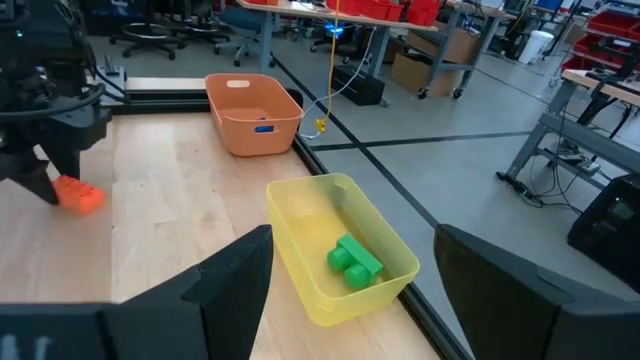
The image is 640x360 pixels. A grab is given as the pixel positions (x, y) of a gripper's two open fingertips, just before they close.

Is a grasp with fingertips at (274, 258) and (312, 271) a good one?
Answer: No

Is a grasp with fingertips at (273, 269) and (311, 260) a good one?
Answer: Yes

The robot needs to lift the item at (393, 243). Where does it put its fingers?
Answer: [[268, 246], [299, 244]]

